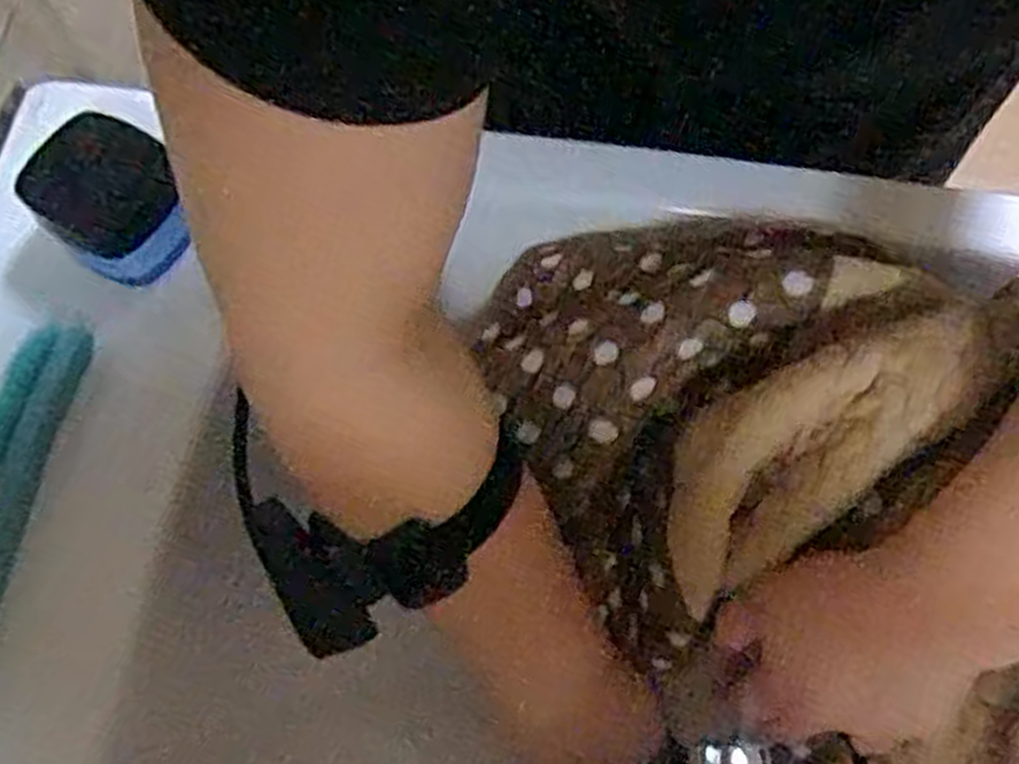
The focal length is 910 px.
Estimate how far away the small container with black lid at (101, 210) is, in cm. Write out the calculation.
Edges: (48, 136), (183, 256)
Actual size ≈ 8.8 cm
Size in pixels = √((183 - 48)² + (256 - 136)²) = 181 px
Distance from the camera = focal length · actual size / size in pixels = 910 · 8.8 / 181 = 44.2 cm
